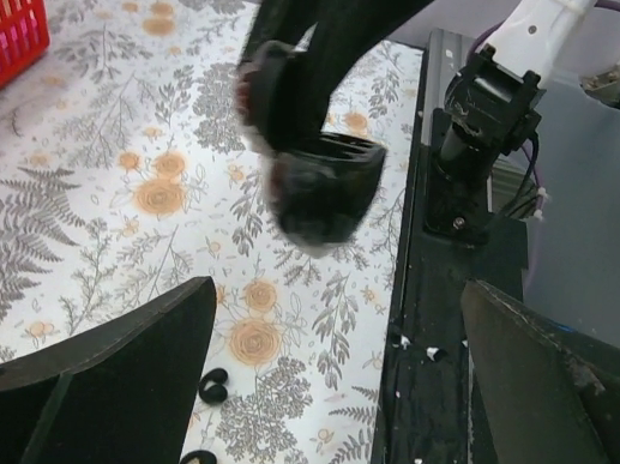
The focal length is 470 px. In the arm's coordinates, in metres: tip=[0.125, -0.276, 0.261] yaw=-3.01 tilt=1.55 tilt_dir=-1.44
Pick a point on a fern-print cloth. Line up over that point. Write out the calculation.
Fern-print cloth: pixel (114, 186)
Spot straight below the gripper: (338, 288)
Offset right in the image ≈ -0.178 m
Offset up in the image ≈ 0.231 m
Image right, in the arm's axes = (cos(yaw), sin(yaw)) = (cos(-3.01), sin(-3.01)) = (-0.991, -0.131)
Image up, in the arm's axes = (-sin(yaw), cos(yaw)) = (0.131, -0.991)
Move = offset right · image right + offset up · image up = -0.178 · (-0.991, -0.131) + 0.231 · (0.131, -0.991) = (0.207, -0.206) m
Goal = tip + move = (0.125, -0.276) + (0.207, -0.206) = (0.332, -0.482) m
Distance to move = √(0.207² + (-0.206)²) = 0.292 m
Already lined up (within 0.02 m)? 0.292 ≥ 0.02, so no
